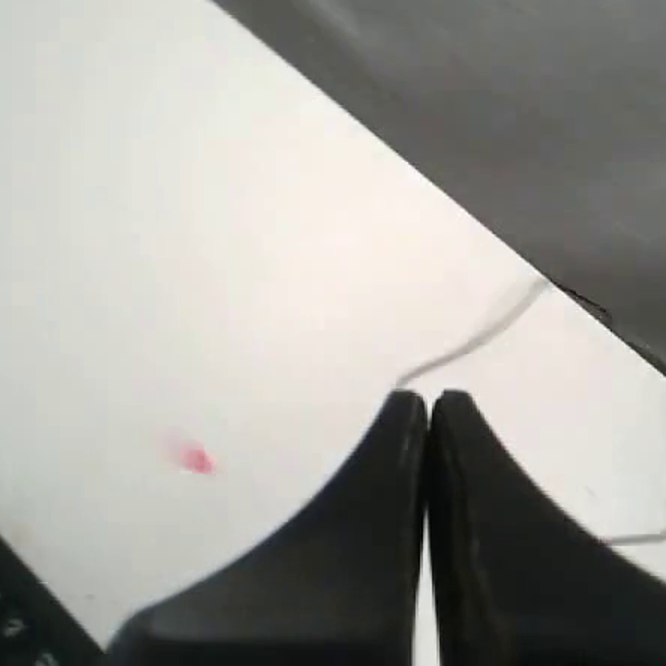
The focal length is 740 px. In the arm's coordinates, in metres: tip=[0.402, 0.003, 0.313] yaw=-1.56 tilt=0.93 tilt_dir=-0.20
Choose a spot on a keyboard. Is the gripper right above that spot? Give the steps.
Keyboard: at (2, 620)
Going straight down, the gripper lands at: (236, 651)
Gap right in the image ≈ -0.109 m
Gap up in the image ≈ 0.007 m
Image right, in the arm's axes = (cos(yaw), sin(yaw)) = (cos(-1.56), sin(-1.56)) = (0.011, -1.000)
Image up, in the arm's axes = (-sin(yaw), cos(yaw)) = (1.000, 0.011)
Move = gap right × image right + gap up × image up = -0.109 × (0.011, -1.000) + 0.007 × (1.000, 0.011) = (0.006, 0.109) m
Goal = tip + move = (0.402, 0.003) + (0.006, 0.109) = (0.408, 0.112) m
Distance to move = √(0.006² + 0.109²) = 0.109 m
Lined up (within 0.02 m)? 0.109 ≥ 0.02, so no
